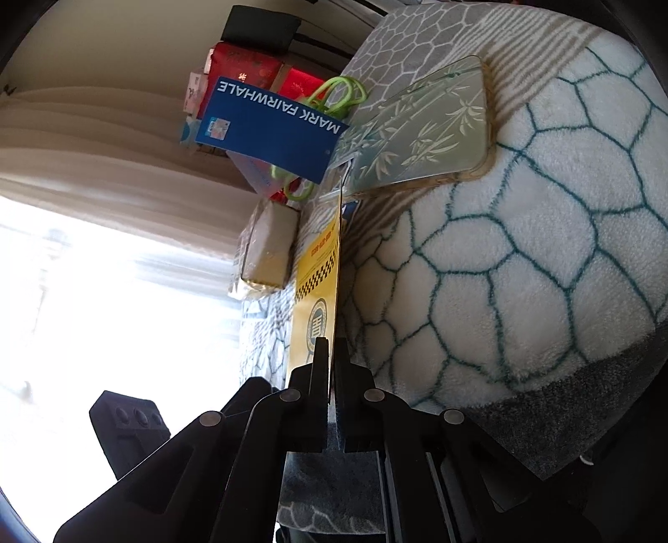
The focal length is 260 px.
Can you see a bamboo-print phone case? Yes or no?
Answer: yes
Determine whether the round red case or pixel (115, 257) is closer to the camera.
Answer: round red case not found
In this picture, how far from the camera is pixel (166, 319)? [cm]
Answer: ~64.4 cm
